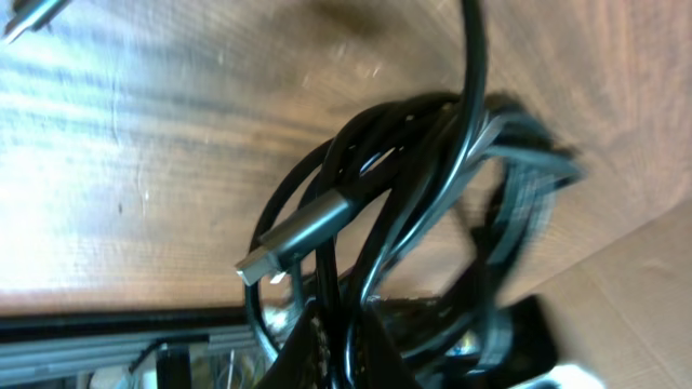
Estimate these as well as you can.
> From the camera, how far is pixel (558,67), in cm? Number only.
20.9
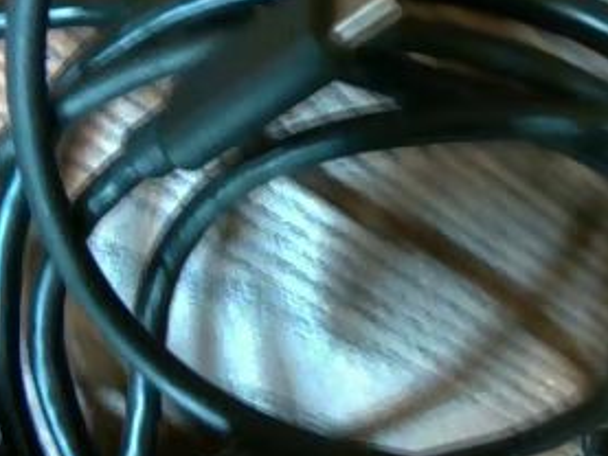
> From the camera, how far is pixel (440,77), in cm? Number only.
8.7
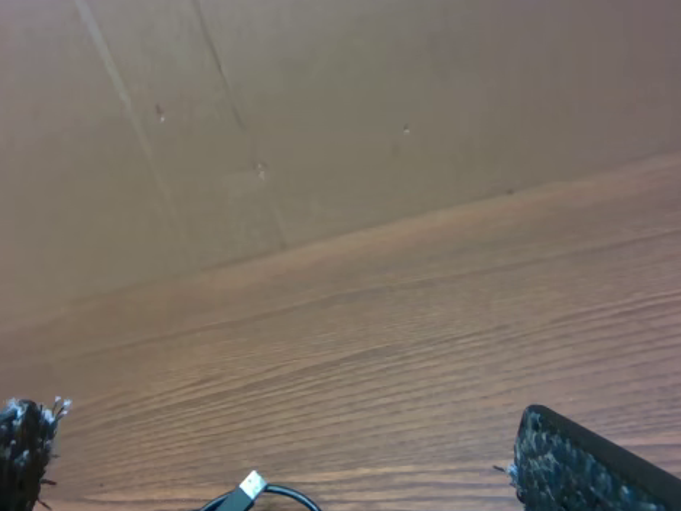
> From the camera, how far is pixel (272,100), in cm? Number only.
57.4
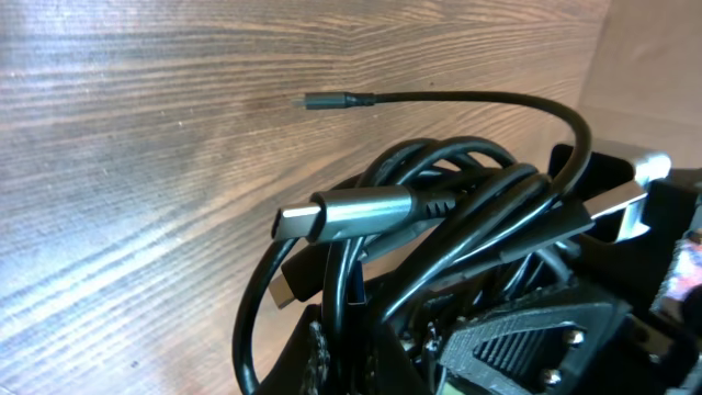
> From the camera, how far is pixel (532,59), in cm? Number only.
48.5
